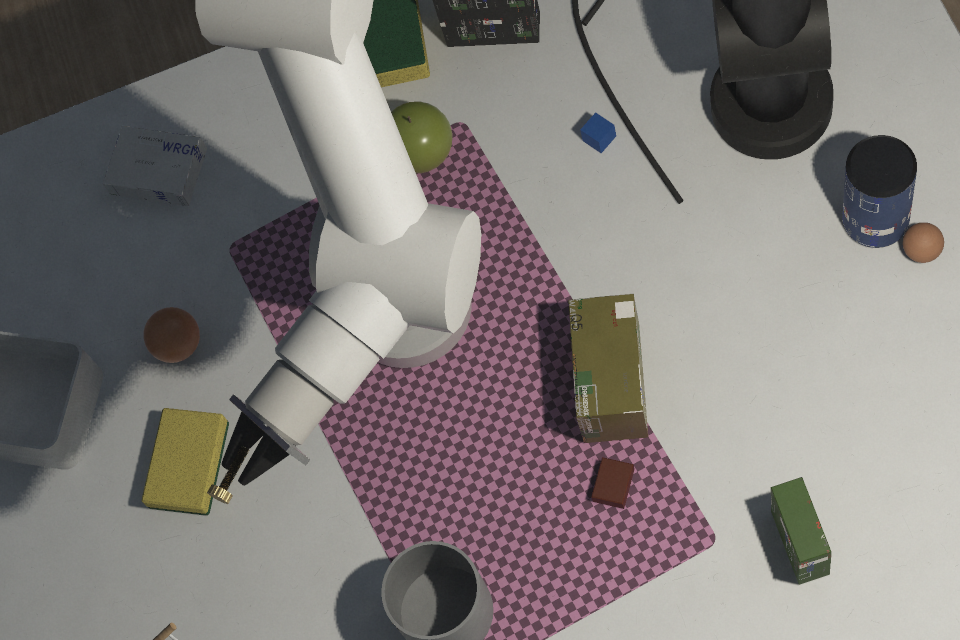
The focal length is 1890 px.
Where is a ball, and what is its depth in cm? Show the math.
Location: (923, 242)
Opposite edges: (903, 242), (943, 242)
Apparent span = 943 − 903 = 40 px
Actual span ≈ 3.8 cm
Distance = focal length × actual span / apparent span = 1890 × 3.8 / 40 = 179.6 cm
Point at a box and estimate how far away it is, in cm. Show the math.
Location: (800, 530)
Opposite edges: (782, 483), (818, 577)
Apparent span = √((818 − 782)² + (577 − 483)²) = 101 px
Actual span ≈ 9.7 cm
Distance = focal length × actual span / apparent span = 1890 × 9.7 / 101 = 181.5 cm
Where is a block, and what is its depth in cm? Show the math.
Location: (613, 483)
Opposite edges: (607, 504), (618, 461)
Apparent span = √((618 − 607)² + (504 − 461)²) = 44 px
Actual span ≈ 4.3 cm
Distance = focal length × actual span / apparent span = 1890 × 4.3 / 44 = 184.7 cm
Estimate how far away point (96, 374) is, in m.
1.930
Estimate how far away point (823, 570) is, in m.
1.737
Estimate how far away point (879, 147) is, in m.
1.783
